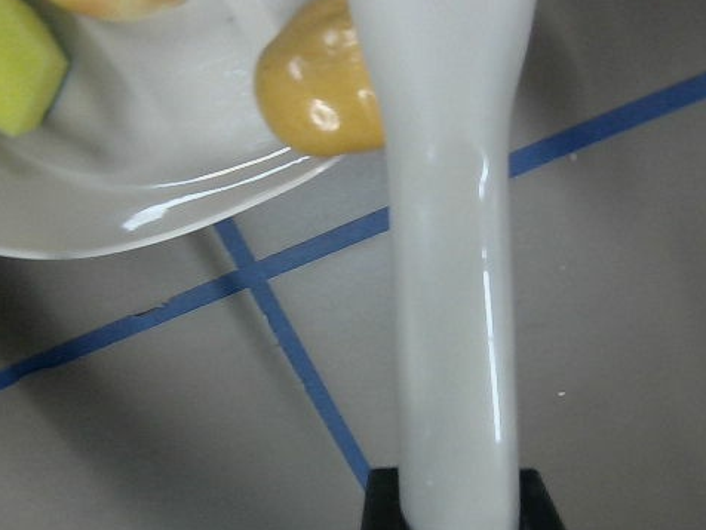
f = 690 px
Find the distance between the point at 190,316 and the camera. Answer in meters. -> approx. 0.333 meters
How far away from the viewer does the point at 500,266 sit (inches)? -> approx. 5.0 inches
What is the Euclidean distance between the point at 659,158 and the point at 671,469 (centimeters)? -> approx. 15.4 centimeters
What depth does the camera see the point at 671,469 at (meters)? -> approx. 0.322 meters
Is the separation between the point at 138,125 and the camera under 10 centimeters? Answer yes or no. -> no
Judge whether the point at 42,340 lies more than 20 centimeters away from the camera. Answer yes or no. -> yes
